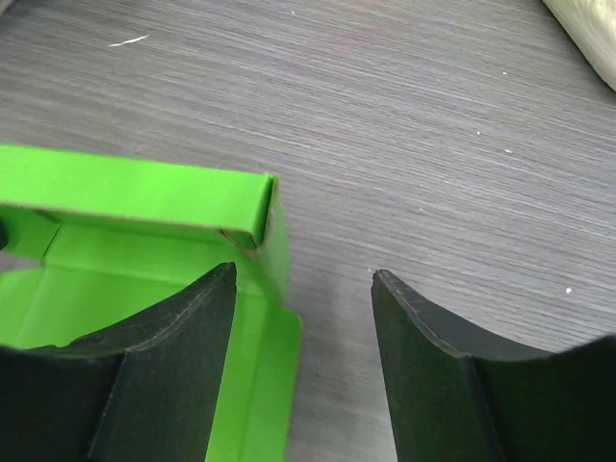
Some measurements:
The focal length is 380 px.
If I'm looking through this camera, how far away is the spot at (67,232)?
around 19.6 centimetres
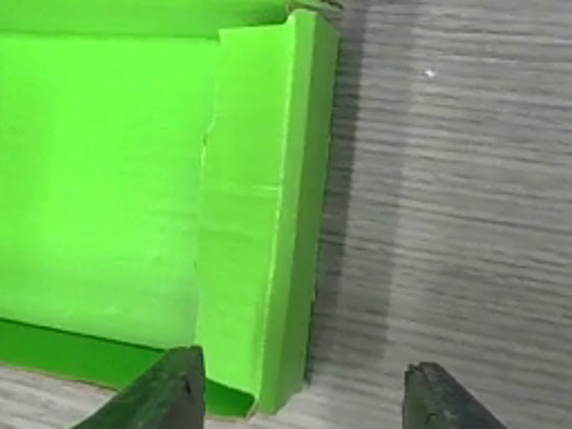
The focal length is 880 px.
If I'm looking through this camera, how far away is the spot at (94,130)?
around 21.9 centimetres
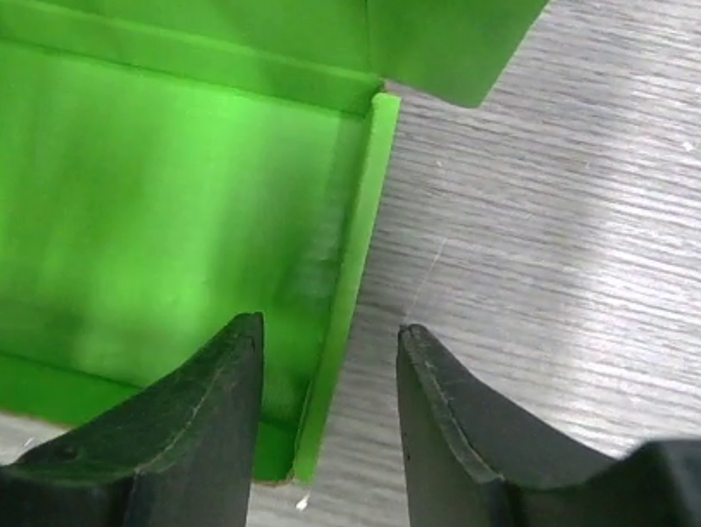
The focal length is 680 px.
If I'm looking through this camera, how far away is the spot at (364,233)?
around 13.2 centimetres
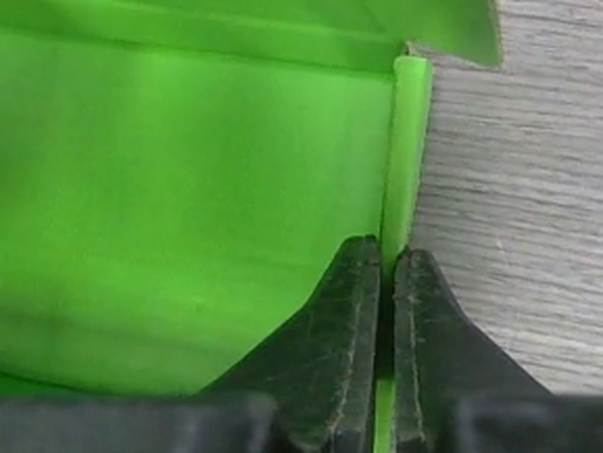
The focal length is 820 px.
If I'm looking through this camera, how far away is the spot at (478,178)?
around 16.0 centimetres
